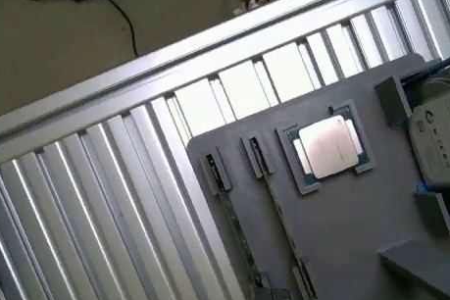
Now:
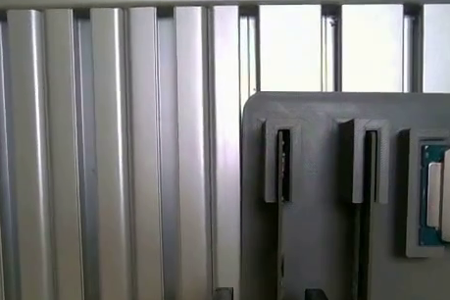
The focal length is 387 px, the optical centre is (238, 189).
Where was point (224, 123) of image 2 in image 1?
[180, 161]
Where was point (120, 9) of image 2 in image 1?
[101, 123]
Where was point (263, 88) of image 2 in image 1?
[194, 135]
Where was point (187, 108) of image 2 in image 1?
[158, 161]
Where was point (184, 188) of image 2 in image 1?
[173, 205]
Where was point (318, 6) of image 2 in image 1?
[205, 79]
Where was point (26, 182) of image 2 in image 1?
[87, 236]
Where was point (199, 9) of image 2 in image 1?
[144, 106]
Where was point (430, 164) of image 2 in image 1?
[294, 141]
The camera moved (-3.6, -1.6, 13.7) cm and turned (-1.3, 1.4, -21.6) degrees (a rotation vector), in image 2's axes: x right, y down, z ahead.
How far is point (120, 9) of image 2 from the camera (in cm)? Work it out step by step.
Same point in image 1: (101, 123)
Lens distortion: small
Without the rotation = (101, 123) rotated by (1.3, -1.4, 21.6) degrees = (126, 65)
Disparity in y = 65 − 9 = 56 px
Pixels from centre = 65 − 189 = -124 px
Depth = (focal length × move down − pixels from centre × move ahead) ÷ disparity = (387 × (-1.6) − (-124) × 13.7) ÷ 56 = (-619.2 − (-1698.8)) ÷ 56 = 1079.6 ÷ 56 = 19.3 cm
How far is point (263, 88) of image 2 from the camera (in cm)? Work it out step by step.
Same point in image 1: (194, 135)
Lens distortion: small
Without the rotation = (194, 135) rotated by (1.3, -1.4, 21.6) degrees = (209, 112)
Disparity in x = 209 − 263 = -54 px
Pixels from centre = 209 − 238 = -29 px
Depth = (focal length × move right − pixels from centre × move ahead) ÷ disparity = (387 × (-3.6) − (-29) × 13.7) ÷ (-54) = (-1393.2 − (-397.3)) ÷ (-54) = -995.9 ÷ (-54) = 18.4 cm
